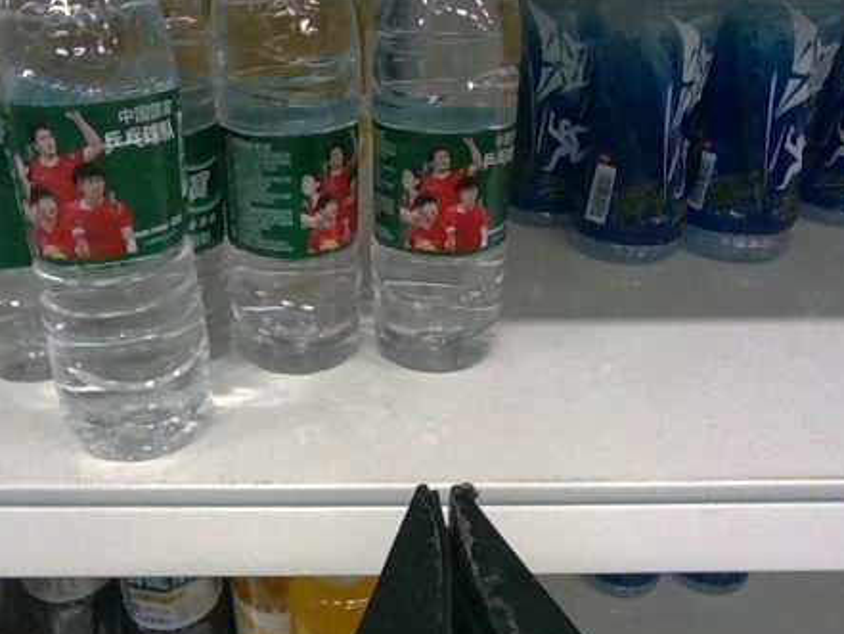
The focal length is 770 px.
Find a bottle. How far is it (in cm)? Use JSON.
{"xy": [284, 64], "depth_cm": 30.0}
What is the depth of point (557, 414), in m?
0.342
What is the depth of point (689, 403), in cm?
35.0
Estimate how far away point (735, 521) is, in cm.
30.1
